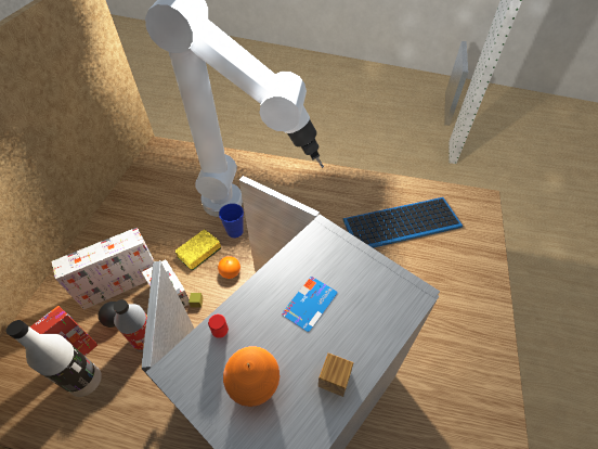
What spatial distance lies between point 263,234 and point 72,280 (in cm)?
50.4

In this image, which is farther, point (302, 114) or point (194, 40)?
point (302, 114)

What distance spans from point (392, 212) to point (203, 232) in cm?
60.7

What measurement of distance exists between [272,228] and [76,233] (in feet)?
2.414

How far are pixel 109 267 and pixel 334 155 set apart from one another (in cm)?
162.4

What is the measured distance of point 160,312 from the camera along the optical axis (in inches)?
25.76

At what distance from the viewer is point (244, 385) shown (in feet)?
1.617

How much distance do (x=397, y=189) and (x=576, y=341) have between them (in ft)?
3.484

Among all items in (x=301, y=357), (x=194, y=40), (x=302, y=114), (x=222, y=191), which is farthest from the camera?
(x=222, y=191)

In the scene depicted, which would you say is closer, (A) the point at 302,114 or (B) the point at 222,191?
(A) the point at 302,114

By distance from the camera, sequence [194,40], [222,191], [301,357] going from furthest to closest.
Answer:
[222,191], [194,40], [301,357]

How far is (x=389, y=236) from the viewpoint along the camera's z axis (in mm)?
1211

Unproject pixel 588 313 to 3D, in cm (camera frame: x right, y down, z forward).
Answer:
(127.4, 39.3, 171.3)

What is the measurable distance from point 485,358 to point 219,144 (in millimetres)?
906

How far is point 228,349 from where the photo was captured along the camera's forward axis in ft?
1.929

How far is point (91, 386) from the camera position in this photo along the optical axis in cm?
93.1

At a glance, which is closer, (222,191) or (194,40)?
(194,40)

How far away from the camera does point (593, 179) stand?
7.353ft

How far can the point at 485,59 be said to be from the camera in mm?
1888

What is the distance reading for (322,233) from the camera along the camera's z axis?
0.726 meters

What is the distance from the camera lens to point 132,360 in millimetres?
991

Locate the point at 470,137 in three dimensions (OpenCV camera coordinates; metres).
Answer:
(1.095, -0.556, 2.489)

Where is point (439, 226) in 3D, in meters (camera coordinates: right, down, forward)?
(0.444, 0.005, 1.237)
